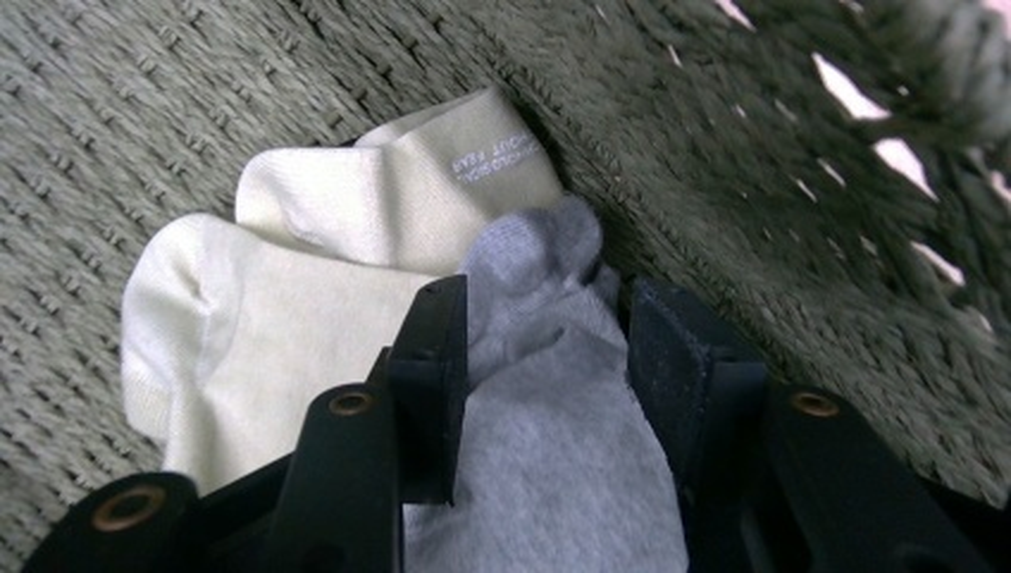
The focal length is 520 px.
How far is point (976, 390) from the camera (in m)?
0.082
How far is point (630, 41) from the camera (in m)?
0.088
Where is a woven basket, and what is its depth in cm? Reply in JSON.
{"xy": [699, 137], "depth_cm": 9.5}
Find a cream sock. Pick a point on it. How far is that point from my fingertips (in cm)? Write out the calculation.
Where the fingertips would meet: at (545, 316), depth ≈ 11.2 cm
Cream sock: at (387, 201), depth ≈ 13.4 cm
Ahead = object depth - fingertip depth = 13.4 - 11.2 = 2.2 cm
Right of the fingertips ≈ -3.9 cm
Down from the fingertips ≈ -2.8 cm
Total distance = sqrt(ahead^2 + right^2 + down^2) = sqrt(2.2^2 + (-3.9)^2 + (-2.8)^2) = 5.3 cm
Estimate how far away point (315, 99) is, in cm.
15.7
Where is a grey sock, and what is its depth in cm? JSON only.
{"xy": [566, 497], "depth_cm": 12.8}
